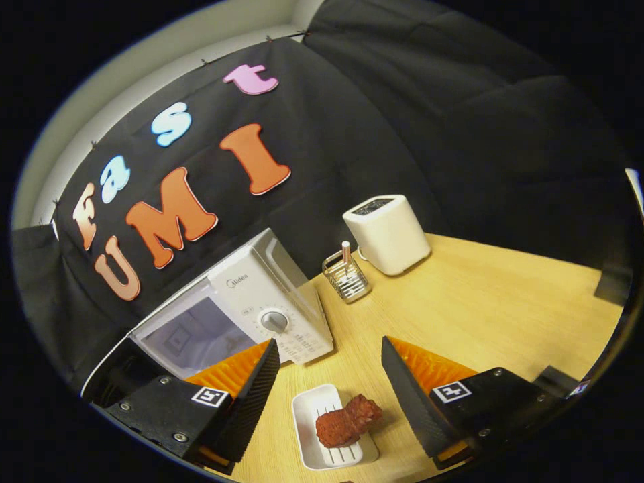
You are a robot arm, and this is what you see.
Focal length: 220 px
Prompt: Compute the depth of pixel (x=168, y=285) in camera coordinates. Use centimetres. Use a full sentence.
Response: From the viewpoint of this photo, pixel (x=168, y=285) is 69.6 cm away.

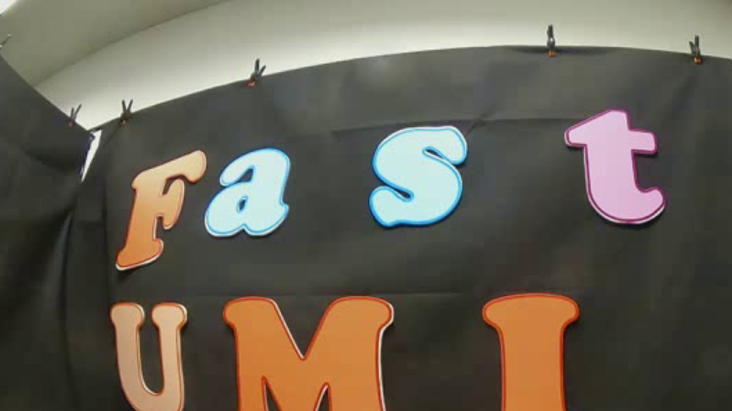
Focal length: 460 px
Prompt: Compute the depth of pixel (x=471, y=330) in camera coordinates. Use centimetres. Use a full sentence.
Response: From the viewpoint of this photo, pixel (x=471, y=330) is 70.4 cm away.

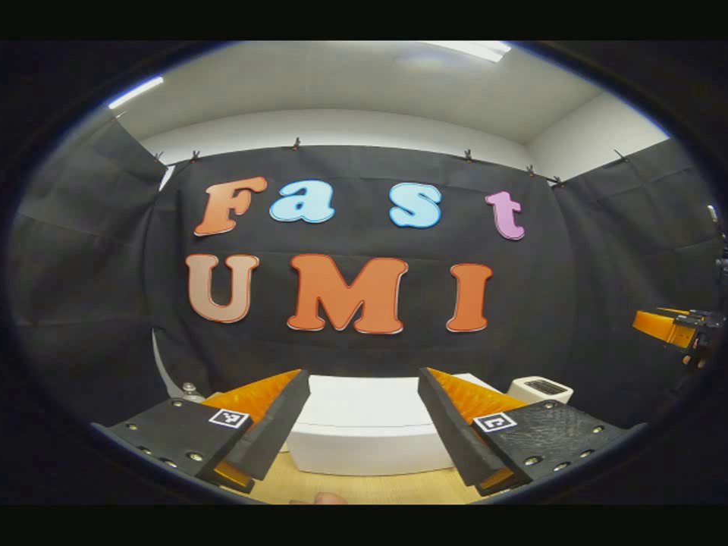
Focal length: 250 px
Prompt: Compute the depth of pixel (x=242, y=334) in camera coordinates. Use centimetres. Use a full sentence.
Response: From the viewpoint of this photo, pixel (x=242, y=334) is 76.9 cm away.

